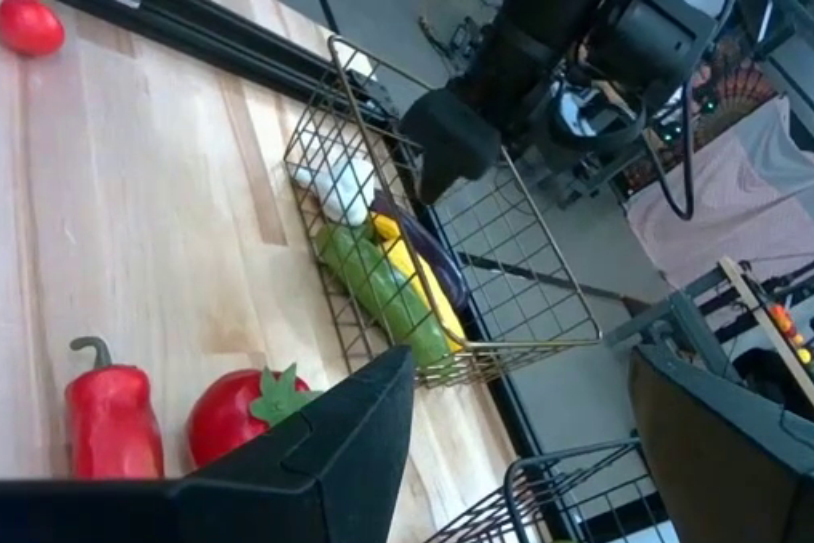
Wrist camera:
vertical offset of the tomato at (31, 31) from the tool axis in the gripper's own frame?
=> 90 mm up.
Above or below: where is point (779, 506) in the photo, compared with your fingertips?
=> Below.
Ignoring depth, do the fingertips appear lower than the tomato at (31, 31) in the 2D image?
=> Yes.
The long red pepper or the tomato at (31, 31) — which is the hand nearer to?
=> The long red pepper.
